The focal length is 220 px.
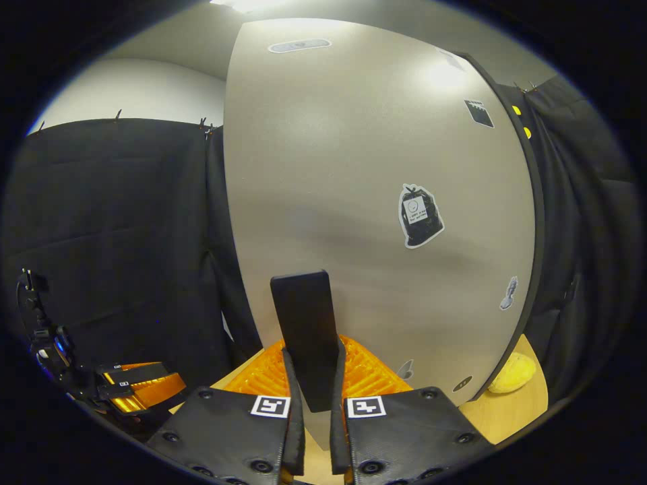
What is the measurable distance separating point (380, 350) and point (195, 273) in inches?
26.44

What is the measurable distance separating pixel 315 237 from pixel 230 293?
0.67 m

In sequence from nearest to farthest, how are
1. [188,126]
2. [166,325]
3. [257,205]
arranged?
1. [257,205]
2. [166,325]
3. [188,126]

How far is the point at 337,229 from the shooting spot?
134 millimetres

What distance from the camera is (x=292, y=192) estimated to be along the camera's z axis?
0.435ft

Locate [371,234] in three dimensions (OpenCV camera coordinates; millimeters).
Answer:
(30, -6, 133)

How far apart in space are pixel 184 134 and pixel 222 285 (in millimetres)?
645

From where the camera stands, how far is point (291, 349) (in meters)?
0.10

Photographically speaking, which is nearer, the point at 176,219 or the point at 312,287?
the point at 312,287

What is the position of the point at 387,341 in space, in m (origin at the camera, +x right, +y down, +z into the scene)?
(0.047, 0.081, 0.137)

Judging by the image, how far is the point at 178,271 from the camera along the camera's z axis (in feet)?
1.86

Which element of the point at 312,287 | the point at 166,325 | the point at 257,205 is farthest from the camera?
the point at 166,325

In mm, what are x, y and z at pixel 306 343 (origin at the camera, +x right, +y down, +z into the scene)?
(-9, 63, 106)

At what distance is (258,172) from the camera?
131 millimetres

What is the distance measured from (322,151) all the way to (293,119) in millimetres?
37

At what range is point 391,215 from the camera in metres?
0.13

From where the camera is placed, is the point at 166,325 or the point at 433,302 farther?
the point at 166,325

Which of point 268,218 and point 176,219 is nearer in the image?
point 268,218

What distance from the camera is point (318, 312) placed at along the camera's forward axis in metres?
0.11

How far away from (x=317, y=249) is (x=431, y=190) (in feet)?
0.29

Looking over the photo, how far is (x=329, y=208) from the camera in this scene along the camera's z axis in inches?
5.24

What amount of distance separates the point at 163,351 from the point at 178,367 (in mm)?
89

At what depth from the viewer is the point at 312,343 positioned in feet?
0.35
